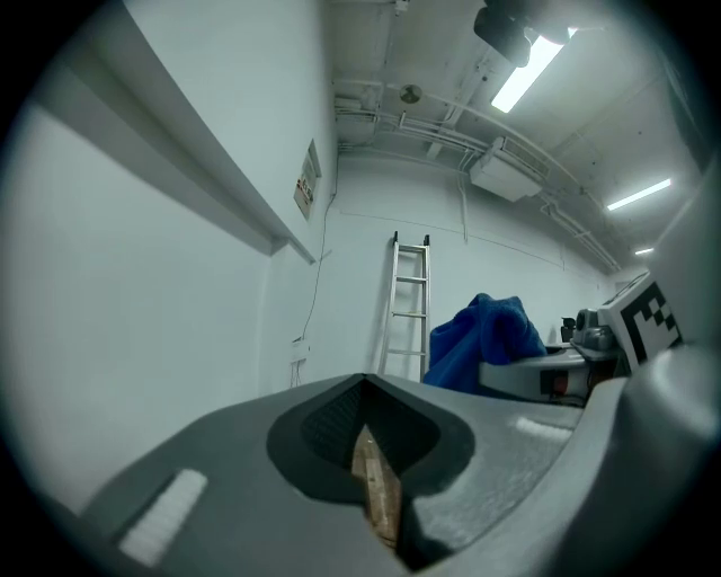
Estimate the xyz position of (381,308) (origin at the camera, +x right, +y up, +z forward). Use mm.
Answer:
(205, -226, 1871)

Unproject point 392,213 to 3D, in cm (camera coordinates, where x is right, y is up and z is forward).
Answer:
(36.8, 92.6, 199.5)

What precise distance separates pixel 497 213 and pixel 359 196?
7.030ft

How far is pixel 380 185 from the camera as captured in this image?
6.612 feet

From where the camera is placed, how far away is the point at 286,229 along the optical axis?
979 mm

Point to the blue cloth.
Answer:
(486,338)

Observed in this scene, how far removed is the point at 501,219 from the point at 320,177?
2.67 m

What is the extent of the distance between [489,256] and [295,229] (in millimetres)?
2420

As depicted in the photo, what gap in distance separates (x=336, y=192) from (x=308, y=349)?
1878 mm

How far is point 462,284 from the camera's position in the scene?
1.95m

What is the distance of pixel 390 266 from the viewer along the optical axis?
1925 millimetres

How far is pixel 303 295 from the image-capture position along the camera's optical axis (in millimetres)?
1637

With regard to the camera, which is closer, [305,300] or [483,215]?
[305,300]

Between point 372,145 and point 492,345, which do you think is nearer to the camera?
point 492,345

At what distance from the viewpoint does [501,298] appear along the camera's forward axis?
197.2 cm

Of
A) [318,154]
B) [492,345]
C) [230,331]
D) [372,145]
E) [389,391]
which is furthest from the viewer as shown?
[372,145]

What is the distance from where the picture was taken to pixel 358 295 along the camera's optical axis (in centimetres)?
186.1

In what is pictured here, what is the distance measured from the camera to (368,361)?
180.3 centimetres
